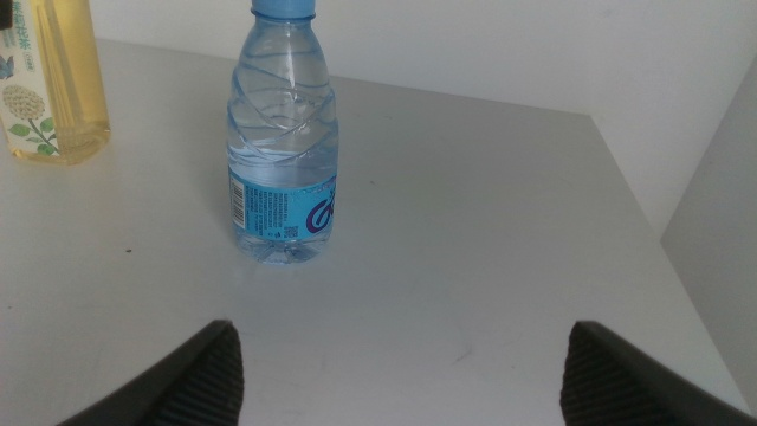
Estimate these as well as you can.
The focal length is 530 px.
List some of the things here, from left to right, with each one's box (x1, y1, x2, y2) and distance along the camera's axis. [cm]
- yellow tea bottle: [0, 0, 110, 164], 37.6 cm
- clear plastic water bottle: [227, 0, 338, 264], 29.4 cm

